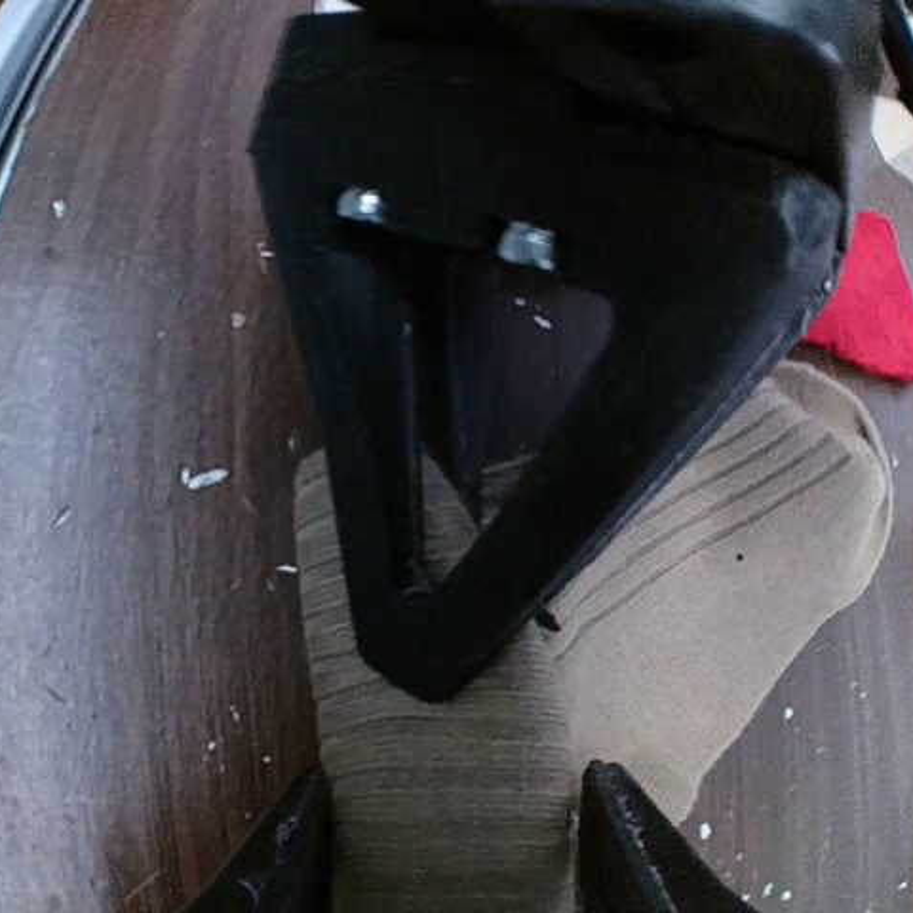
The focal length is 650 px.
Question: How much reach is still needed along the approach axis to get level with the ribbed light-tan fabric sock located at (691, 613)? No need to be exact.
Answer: Roughly 5 centimeters ahead of the tips.

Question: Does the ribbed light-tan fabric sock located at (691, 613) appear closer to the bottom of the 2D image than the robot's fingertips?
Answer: No.

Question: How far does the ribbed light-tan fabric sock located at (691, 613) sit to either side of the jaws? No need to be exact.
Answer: From here, 5 centimeters to the right.

